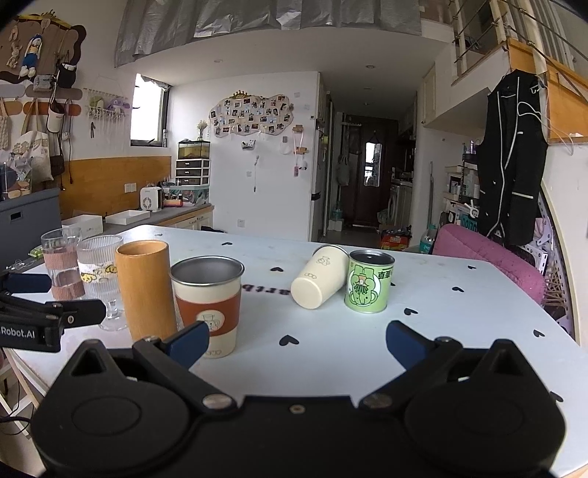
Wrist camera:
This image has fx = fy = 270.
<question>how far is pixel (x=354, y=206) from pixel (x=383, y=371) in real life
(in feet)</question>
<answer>Approximately 14.3 feet.</answer>
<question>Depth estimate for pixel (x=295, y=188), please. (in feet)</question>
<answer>Approximately 8.4 feet.</answer>
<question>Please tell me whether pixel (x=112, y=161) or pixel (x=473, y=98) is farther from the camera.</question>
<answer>Pixel (x=112, y=161).</answer>
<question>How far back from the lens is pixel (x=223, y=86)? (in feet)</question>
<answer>Approximately 7.8 feet.</answer>
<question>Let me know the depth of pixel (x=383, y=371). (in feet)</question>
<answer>Approximately 0.9 feet.</answer>
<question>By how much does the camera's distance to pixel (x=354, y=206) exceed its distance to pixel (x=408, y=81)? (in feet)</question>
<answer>Approximately 7.7 feet.</answer>
